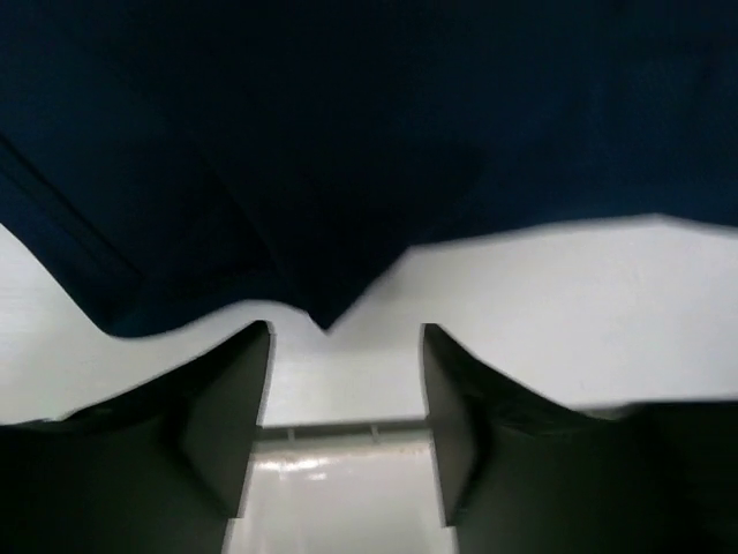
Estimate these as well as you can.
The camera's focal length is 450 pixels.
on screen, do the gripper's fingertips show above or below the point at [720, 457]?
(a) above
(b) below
a
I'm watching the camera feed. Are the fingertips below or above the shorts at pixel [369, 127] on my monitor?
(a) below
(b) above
a
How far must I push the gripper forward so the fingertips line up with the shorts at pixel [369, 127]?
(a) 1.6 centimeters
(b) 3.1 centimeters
b
